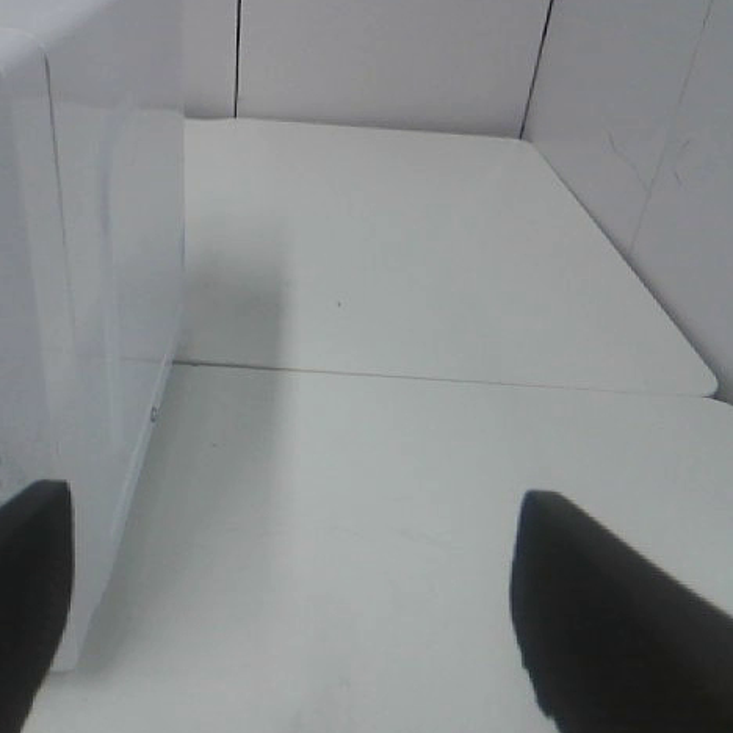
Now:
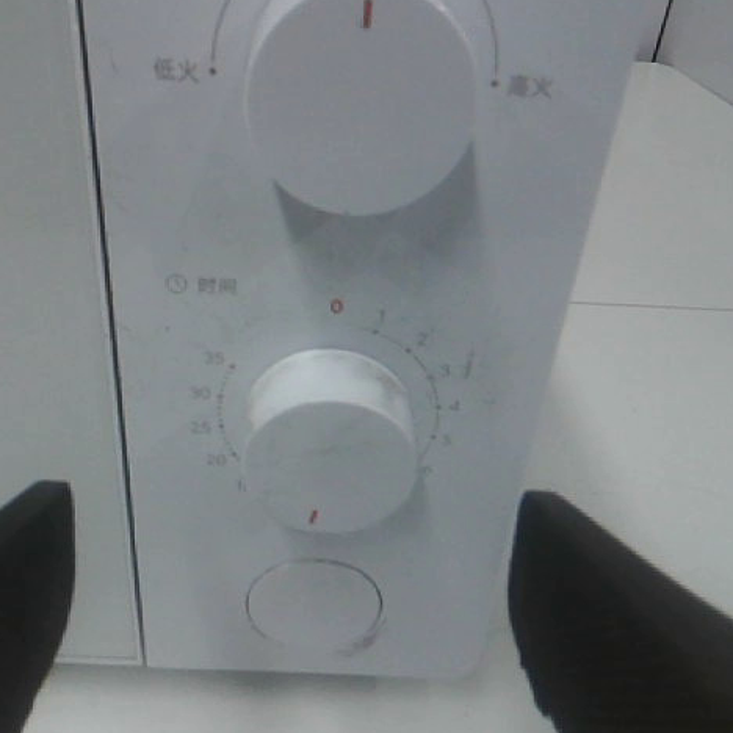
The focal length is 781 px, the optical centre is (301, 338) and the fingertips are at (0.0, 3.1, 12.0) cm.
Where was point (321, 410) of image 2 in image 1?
out of view
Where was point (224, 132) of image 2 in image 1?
out of view
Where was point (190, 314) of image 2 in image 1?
out of view
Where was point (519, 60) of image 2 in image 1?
out of view
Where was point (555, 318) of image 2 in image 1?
[45, 426]
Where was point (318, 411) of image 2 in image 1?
out of view
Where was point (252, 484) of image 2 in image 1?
out of view
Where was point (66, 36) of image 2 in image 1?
out of view
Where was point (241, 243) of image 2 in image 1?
out of view
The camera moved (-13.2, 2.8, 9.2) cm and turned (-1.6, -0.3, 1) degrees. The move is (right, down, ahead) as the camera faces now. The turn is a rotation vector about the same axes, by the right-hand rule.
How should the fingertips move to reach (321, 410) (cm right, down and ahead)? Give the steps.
Match in image 1: out of view, so can't triangulate
Depth ≈ 15.2 cm
Right of the camera = (x - centre x) · depth / focal length = (321 - 301) · 15.2 / 781 = 0.4 cm
Down from the camera = (y - centre y) · depth / focal length = (410 - 338) · 15.2 / 781 = 1.4 cm
From the fingertips = (right, down, depth) - fingertips = (0.4, 1.4, 15.2) - (0.0, 3.1, 12.0) = (0.4, -1.7, 3.2) cm
Between the fingers? no
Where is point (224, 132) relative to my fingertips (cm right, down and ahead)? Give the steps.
Match in image 1: out of view, so can't triangulate
Depth ≈ 14.1 cm
Right of the camera = (x - centre x) · depth / focal length = (224 - 301) · 14.1 / 781 = -1.4 cm
Down from the camera = (y - centre y) · depth / focal length = (132 - 338) · 14.1 / 781 = -3.7 cm
From the fingertips = (right, down, depth) - fingertips = (-1.4, -3.7, 14.1) - (0.0, 3.1, 12.0) = (-1.4, -6.8, 2.1) cm
Between the fingers? no
